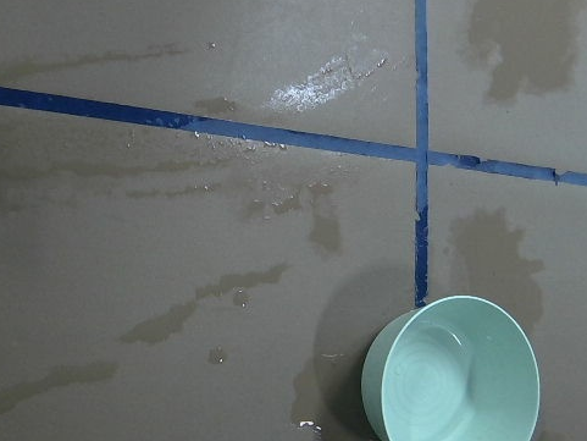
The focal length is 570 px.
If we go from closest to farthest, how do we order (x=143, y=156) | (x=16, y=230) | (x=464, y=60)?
(x=16, y=230) → (x=143, y=156) → (x=464, y=60)

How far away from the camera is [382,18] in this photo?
0.41m

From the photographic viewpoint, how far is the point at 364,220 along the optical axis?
0.39 metres

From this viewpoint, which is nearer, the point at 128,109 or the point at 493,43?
the point at 128,109

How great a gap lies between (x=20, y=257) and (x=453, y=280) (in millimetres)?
286

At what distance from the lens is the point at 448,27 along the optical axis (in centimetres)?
43.6

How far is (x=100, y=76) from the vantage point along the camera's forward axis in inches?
13.01

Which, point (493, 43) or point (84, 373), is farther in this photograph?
point (493, 43)

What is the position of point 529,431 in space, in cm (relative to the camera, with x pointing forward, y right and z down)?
(36.7, 15.1, 13.6)

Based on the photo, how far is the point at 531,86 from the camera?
462mm

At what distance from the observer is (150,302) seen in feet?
1.07

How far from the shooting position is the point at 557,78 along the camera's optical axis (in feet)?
1.56

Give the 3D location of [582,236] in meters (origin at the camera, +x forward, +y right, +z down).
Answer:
(0.466, 0.230, 0.013)

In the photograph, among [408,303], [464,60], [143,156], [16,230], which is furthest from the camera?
[464,60]

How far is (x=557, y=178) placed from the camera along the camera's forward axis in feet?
1.51

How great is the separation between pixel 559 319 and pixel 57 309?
0.36 m

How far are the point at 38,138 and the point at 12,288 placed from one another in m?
0.08

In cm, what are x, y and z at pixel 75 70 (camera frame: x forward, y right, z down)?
(32.5, -12.6, -8.6)

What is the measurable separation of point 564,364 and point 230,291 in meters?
0.27

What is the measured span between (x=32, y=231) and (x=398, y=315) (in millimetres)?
239

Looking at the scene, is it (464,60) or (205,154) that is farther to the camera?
(464,60)

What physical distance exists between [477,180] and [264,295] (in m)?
0.19

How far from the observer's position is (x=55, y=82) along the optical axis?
12.59 inches
